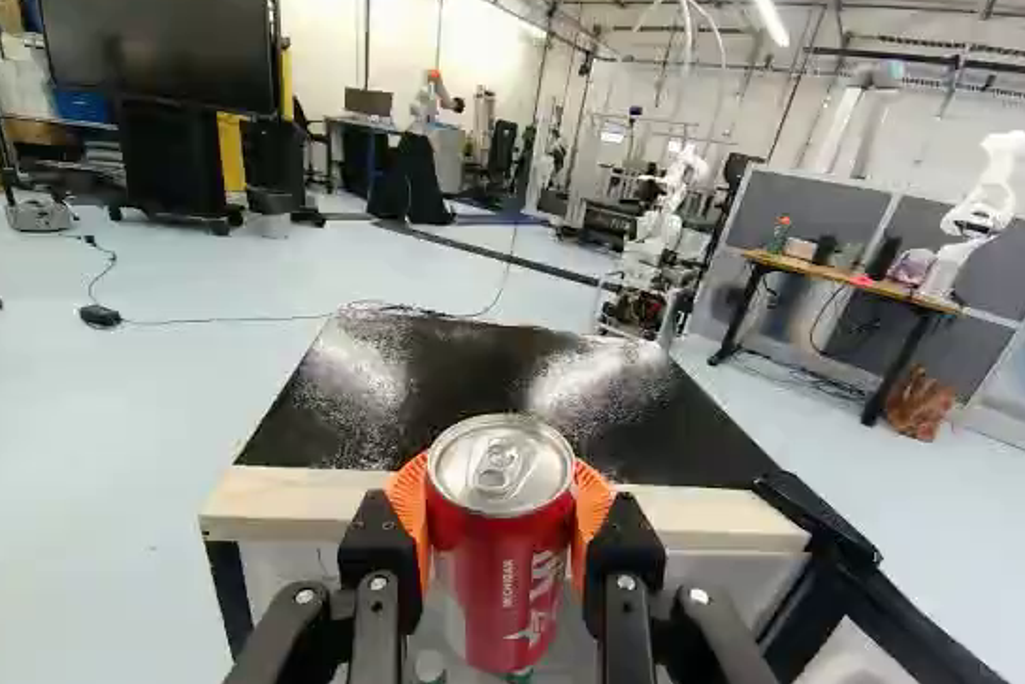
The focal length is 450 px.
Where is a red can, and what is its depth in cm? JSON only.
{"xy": [502, 468], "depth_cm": 17.8}
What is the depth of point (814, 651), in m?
0.350
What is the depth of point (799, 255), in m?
2.752
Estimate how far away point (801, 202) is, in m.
2.762
